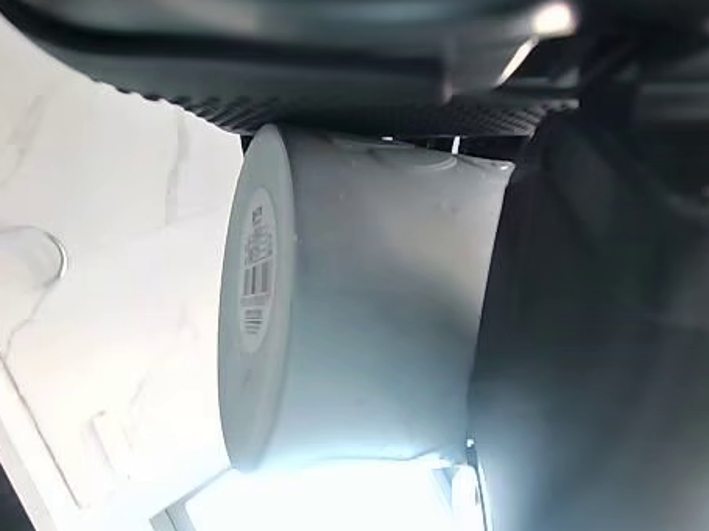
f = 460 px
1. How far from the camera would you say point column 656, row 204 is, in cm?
4.4 cm
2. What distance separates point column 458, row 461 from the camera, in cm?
7.4 cm
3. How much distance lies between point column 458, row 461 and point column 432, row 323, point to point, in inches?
0.9 in
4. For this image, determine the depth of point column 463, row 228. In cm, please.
7.7 cm
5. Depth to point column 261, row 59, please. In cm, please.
5.8 cm
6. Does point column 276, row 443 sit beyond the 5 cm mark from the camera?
Yes
